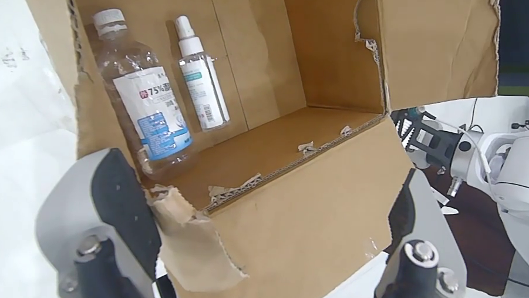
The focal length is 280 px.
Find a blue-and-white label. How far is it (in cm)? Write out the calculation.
Position in the image: (147, 93)
Edge pixels: (136, 71), (173, 154)
Size in the image = sqrt((173 - 136)^2 + (154 - 71)^2) = 91 px
True size ≈ 9.0 cm
Distance from the camera = focal length * true size / size in the image = 280 * 9.0 / 91 = 27.7 cm
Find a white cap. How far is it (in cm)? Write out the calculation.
Position in the image: (191, 46)
Edge pixels: (180, 16), (193, 54)
Size in the image = sqrt((193 - 180)^2 + (54 - 16)^2) = 40 px
True size ≈ 4.5 cm
Distance from the camera = focal length * true size / size in the image = 280 * 4.5 / 40 = 31.5 cm
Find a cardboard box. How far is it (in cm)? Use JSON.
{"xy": [339, 7], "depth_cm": 33.4}
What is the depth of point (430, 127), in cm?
39.9
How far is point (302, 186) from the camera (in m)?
0.27
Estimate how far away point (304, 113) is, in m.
0.41
